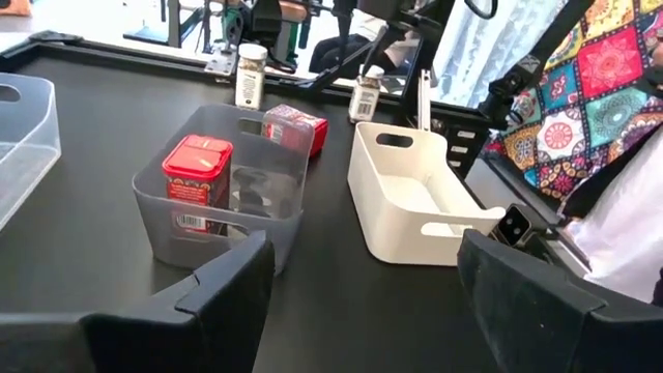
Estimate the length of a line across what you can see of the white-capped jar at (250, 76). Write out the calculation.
Physical size ≈ 4.7 cm
Edges: (236, 75), (264, 77)
Size in pixels = sqrt((264 - 236)^2 + (77 - 75)^2) = 28 px
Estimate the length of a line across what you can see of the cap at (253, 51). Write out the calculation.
Physical size ≈ 4.5 cm
Edges: (238, 51), (266, 51)
Size in pixels = 266 - 238 = 28 px
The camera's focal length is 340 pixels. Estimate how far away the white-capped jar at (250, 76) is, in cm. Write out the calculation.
Depth = focal length * physical size / size in pixels = 340 * 4.7 / 28 = 57.1 cm
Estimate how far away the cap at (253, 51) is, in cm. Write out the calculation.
Depth = focal length * physical size / size in pixels = 340 * 4.5 / 28 = 54.6 cm
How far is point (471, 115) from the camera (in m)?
0.837
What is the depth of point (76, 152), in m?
0.398
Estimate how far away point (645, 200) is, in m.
1.743
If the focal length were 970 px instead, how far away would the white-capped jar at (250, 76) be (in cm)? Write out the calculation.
Depth = focal length * physical size / size in pixels = 970 * 4.7 / 28 = 162.8 cm
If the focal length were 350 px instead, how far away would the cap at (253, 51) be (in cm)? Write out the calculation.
Depth = focal length * physical size / size in pixels = 350 * 4.5 / 28 = 56.2 cm
